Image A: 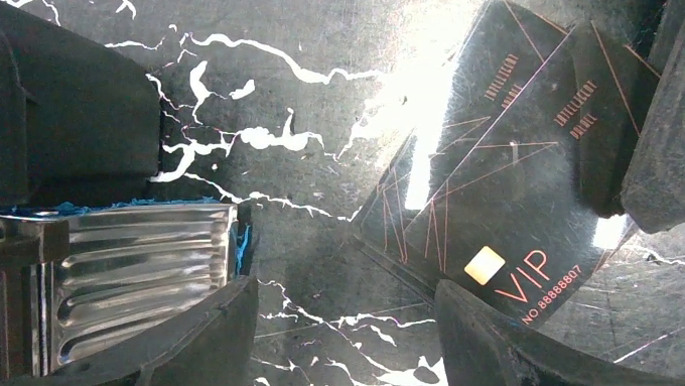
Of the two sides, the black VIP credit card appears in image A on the right.
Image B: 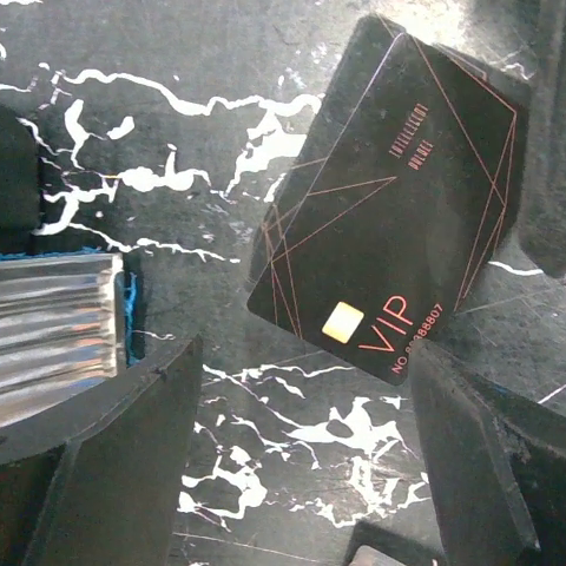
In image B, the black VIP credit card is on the right.
